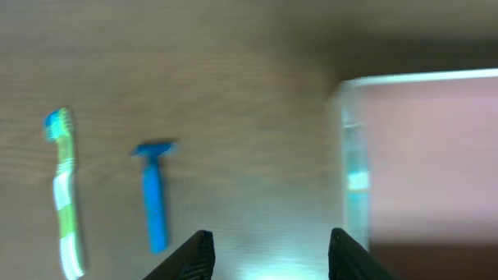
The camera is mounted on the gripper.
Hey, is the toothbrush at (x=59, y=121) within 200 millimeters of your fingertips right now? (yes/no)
No.
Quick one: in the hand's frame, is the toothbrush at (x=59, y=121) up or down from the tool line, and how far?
Down by 34 millimeters.
